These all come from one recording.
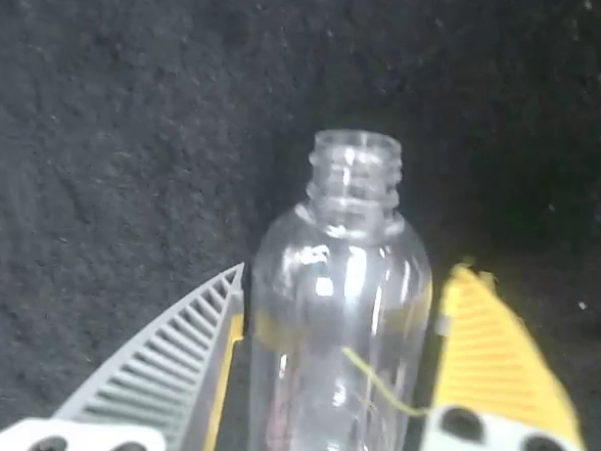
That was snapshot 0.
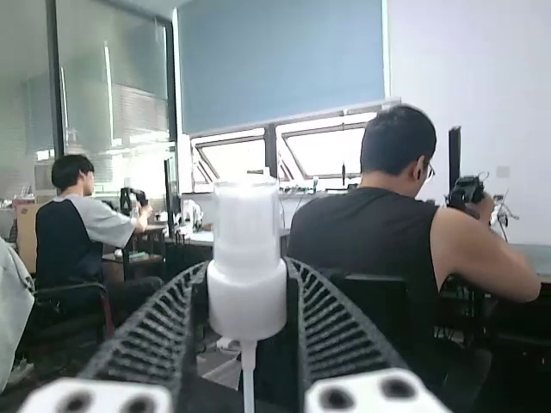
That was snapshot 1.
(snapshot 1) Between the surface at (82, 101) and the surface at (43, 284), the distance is 166.5 cm.
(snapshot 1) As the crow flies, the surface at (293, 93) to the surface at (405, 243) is 196.4 cm.
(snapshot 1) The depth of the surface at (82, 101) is 294.4 cm.
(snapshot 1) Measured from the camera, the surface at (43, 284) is 178.1 cm away.
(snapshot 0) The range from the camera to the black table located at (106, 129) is 12.2 cm.
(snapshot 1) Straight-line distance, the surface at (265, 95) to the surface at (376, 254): 213.0 cm.
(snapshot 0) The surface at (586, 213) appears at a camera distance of 12.0 cm.
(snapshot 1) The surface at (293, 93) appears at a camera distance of 257.4 cm.
